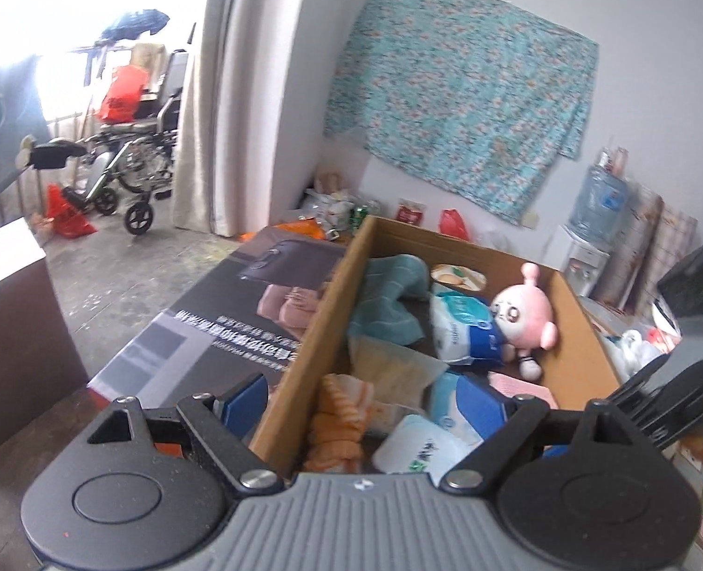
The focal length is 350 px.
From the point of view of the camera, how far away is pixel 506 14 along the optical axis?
1.25 metres

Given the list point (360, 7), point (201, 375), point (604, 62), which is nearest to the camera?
point (201, 375)

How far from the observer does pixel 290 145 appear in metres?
1.51

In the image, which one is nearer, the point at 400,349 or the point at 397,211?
the point at 400,349

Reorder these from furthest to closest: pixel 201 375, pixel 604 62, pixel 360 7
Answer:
pixel 360 7
pixel 604 62
pixel 201 375

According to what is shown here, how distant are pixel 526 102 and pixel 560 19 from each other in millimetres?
558

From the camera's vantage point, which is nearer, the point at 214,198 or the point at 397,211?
the point at 214,198

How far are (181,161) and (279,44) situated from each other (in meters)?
0.67

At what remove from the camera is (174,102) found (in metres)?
1.32

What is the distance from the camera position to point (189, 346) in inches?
16.15

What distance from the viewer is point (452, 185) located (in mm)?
1739

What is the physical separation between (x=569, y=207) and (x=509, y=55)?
86.8 centimetres

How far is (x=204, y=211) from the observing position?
1463mm

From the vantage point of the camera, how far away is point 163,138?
4.630ft

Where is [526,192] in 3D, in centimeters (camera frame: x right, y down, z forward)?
(90.8, -48.6, 160.8)

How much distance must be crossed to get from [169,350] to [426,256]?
14.48 inches

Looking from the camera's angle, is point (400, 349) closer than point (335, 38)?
Yes

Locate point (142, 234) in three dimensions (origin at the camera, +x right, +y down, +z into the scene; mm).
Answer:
(-961, -232, 1381)

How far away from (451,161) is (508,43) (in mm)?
743

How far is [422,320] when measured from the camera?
0.45 m

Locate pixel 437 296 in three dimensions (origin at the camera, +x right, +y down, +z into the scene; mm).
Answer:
(113, 15, 450)

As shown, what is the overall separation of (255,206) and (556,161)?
4.981 feet

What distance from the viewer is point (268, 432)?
0.17 m
